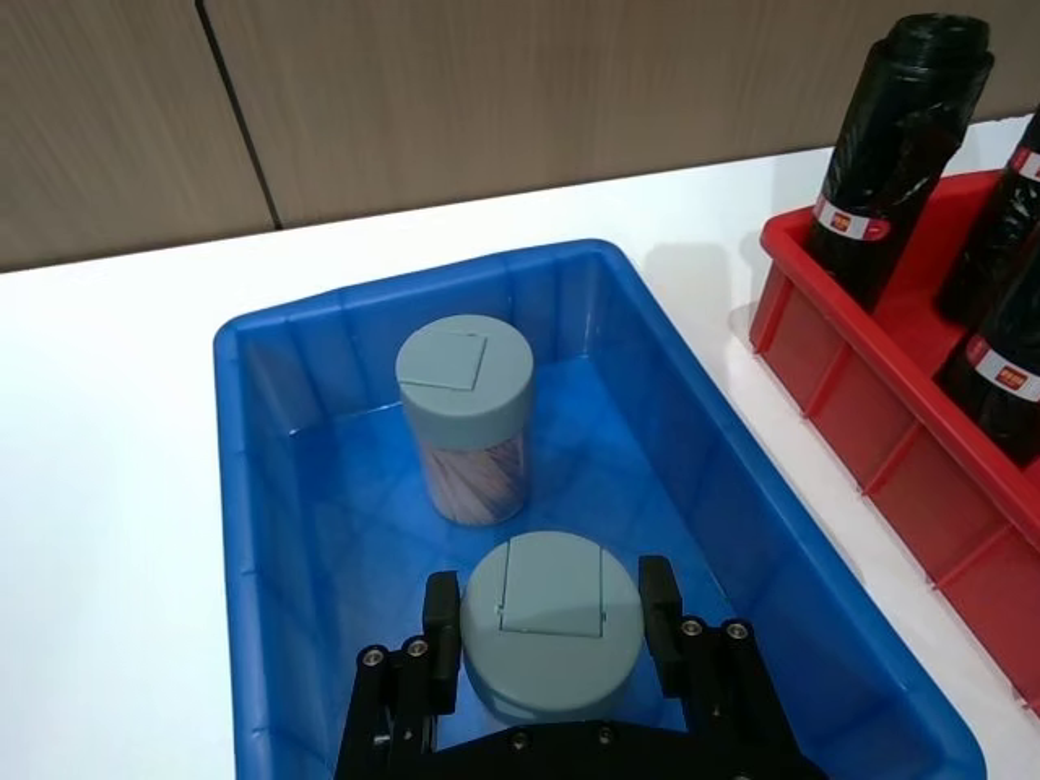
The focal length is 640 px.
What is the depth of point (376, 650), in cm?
16.0
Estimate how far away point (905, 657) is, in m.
0.169
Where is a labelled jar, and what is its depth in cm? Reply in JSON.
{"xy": [463, 366], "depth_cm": 21.7}
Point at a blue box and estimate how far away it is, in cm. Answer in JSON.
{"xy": [647, 463], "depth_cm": 28.8}
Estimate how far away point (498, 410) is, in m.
0.209
